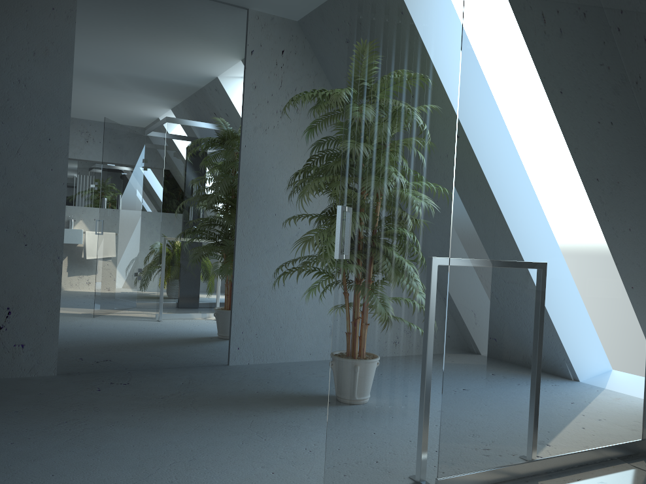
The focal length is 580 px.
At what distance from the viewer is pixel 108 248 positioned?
3667 millimetres

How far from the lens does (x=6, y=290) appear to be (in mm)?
3386

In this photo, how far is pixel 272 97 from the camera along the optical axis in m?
4.16

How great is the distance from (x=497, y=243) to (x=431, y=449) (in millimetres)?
567

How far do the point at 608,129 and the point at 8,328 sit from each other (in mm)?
3323

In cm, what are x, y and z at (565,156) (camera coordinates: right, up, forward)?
(59, 21, 140)

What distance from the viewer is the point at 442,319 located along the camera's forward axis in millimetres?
1521

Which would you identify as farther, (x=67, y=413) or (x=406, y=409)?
(x=67, y=413)

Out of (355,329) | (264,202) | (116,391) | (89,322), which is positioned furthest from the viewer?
(264,202)

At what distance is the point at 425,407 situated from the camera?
1.54 m

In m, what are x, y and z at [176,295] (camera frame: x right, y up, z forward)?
(-0.98, -0.36, 3.88)

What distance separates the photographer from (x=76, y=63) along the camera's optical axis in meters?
3.55

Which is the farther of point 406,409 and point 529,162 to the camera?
point 406,409

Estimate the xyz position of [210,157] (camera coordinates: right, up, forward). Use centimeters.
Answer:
(-77, 58, 397)

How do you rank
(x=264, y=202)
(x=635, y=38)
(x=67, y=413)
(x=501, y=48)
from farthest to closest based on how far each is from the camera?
(x=264, y=202) > (x=67, y=413) > (x=501, y=48) > (x=635, y=38)

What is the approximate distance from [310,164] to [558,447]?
236 cm

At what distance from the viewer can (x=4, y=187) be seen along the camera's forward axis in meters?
3.37

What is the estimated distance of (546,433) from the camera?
4.60ft

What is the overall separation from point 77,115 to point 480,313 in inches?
117

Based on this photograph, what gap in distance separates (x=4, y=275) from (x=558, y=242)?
313 cm

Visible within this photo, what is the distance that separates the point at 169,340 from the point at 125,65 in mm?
1801

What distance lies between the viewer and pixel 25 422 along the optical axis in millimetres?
2641

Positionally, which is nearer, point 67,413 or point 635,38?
point 635,38
